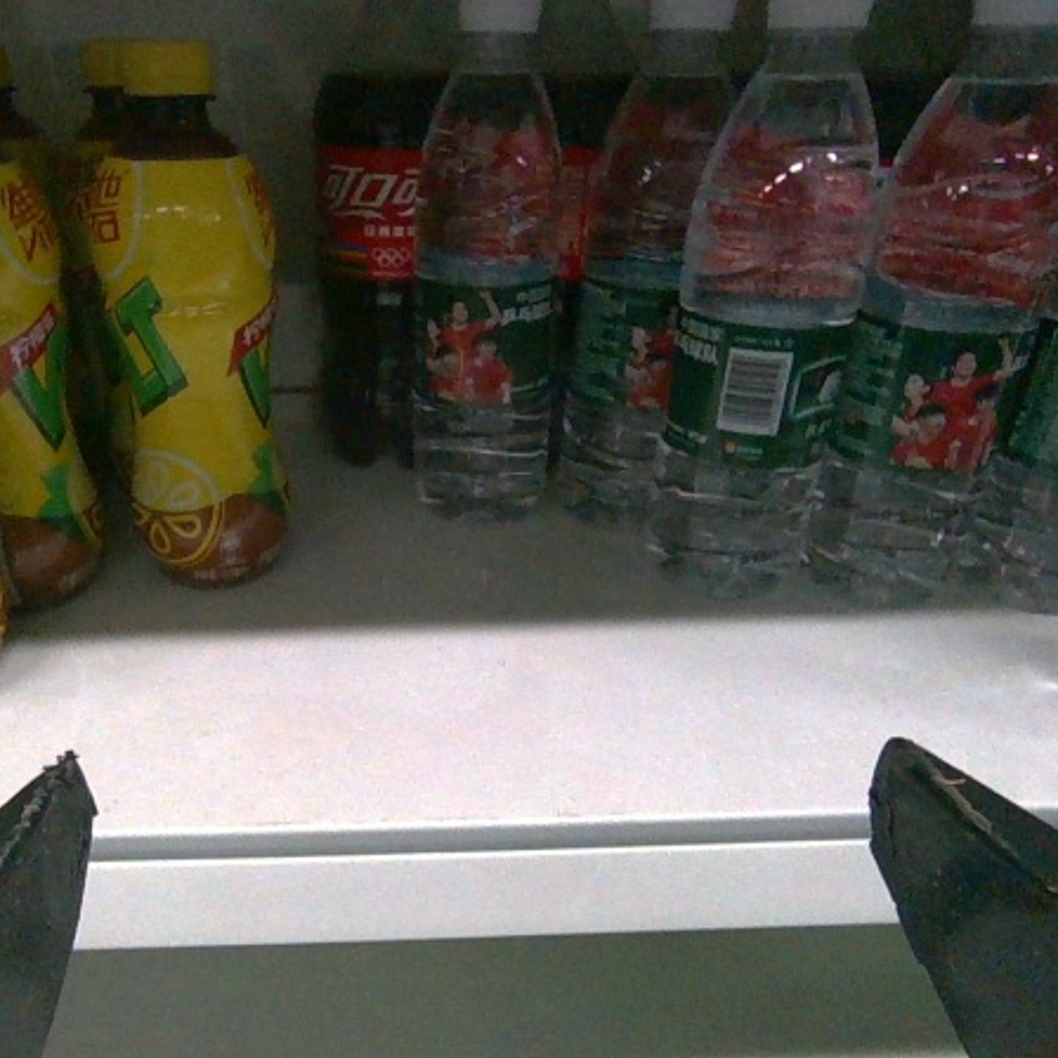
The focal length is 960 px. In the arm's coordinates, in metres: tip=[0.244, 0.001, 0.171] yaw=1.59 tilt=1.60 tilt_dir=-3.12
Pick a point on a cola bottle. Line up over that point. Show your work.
Cola bottle: pixel (369, 237)
Spot straight below the gripper: below the picture
Gap right in the picture ≈ -0.017 m
Gap up in the picture ≈ 0.397 m
Picture right, in the arm's axes = (cos(yaw), sin(yaw)) = (cos(1.59), sin(1.59)) = (-0.019, 1.000)
Picture up, in the arm's axes = (-sin(yaw), cos(yaw)) = (-1.000, -0.019)
Move = gap right × picture right + gap up × picture up = -0.017 × (-0.019, 1.000) + 0.397 × (-1.000, -0.019) = (-0.397, -0.025) m
Target = tip + move = (0.244, 0.001) + (-0.397, -0.025) = (-0.153, -0.024) m
Length of the move = √((-0.397)² + (-0.025)²) = 0.398 m
Lined up already (within 0.02 m)? 0.398 ≥ 0.02, so no
